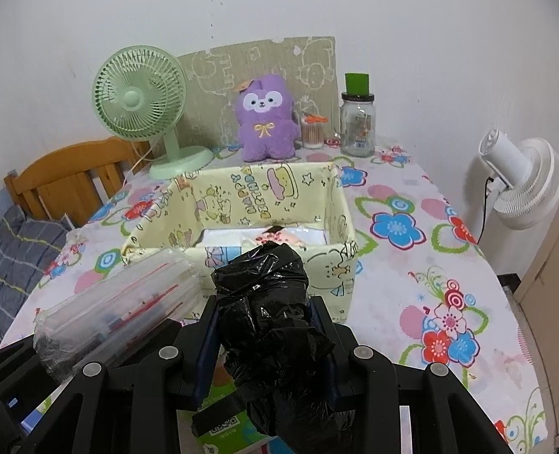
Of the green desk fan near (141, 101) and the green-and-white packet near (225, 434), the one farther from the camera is the green desk fan.
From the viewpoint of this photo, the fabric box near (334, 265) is 179 mm away.
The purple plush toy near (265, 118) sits 533 mm from the camera.
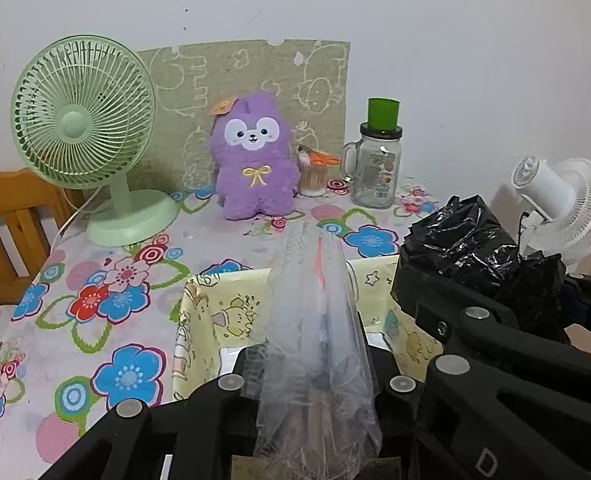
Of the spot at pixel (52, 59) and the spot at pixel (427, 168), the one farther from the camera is the spot at pixel (427, 168).
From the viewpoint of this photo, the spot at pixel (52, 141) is 331 mm away.
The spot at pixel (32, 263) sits 623 mm from the camera.
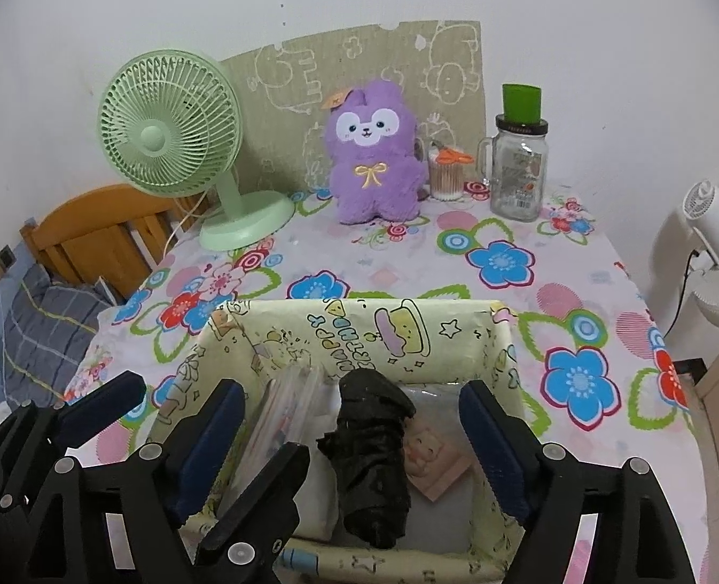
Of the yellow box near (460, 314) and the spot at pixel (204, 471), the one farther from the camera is the yellow box near (460, 314).
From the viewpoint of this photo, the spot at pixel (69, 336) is 639 mm away.
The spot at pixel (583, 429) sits 197 mm from the camera.
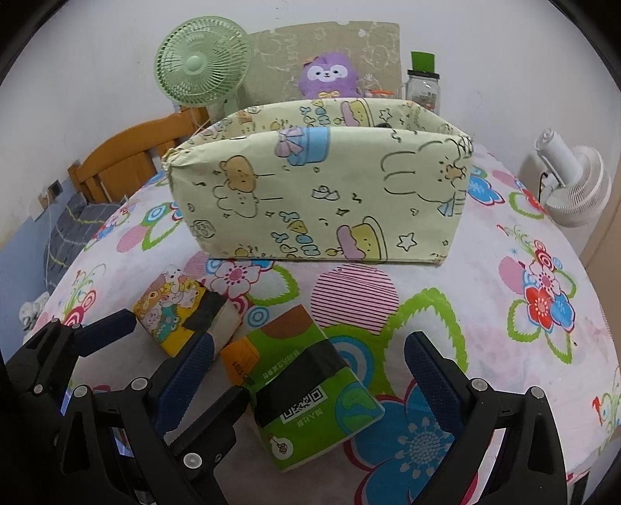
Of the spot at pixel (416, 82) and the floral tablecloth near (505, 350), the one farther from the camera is the spot at pixel (416, 82).
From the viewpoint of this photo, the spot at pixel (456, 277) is 152 mm away.
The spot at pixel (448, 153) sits 98 mm from the camera.
